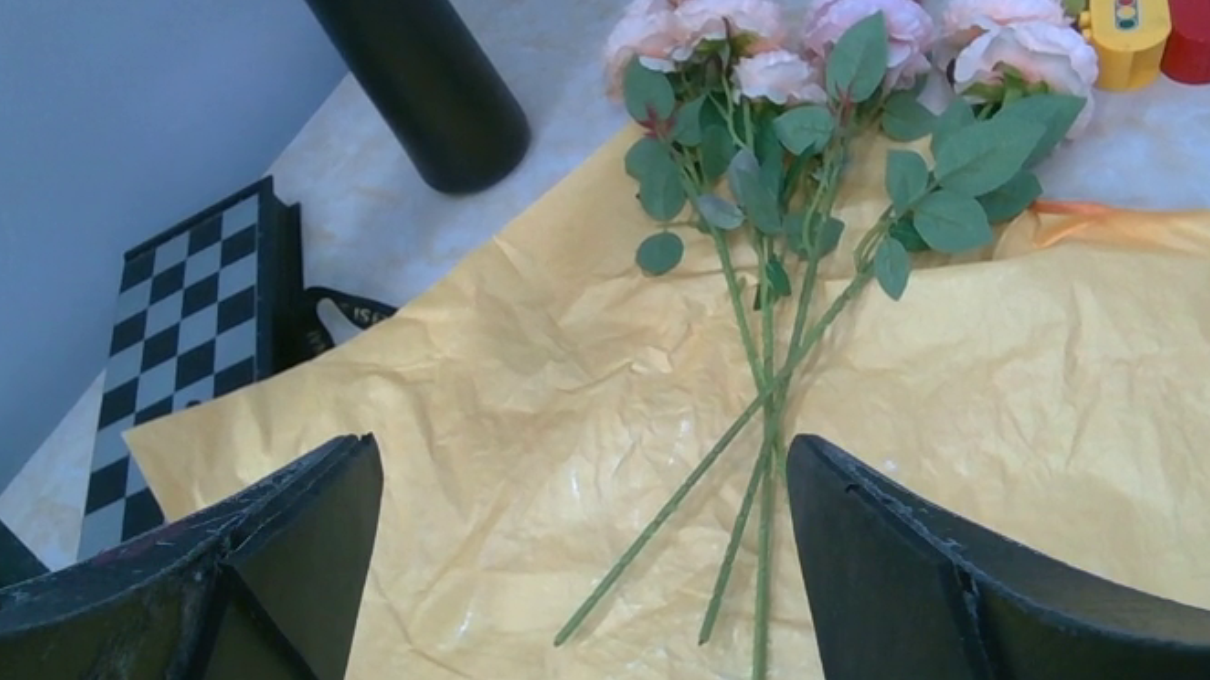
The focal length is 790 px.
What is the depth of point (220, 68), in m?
0.746
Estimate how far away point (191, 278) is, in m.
0.639
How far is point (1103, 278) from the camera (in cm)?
38.2
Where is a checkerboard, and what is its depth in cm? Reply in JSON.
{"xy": [212, 276], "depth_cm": 63.0}
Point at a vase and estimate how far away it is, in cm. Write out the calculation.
Pixel: (390, 21)
Endpoints: (353, 75), (453, 8)
Span in pixels = √((453 − 353)² + (75 − 8)²) = 120 px
True span ≈ 8.3 cm
Depth = focal length × true span / span in pixels = 790 × 8.3 / 120 = 54.6 cm
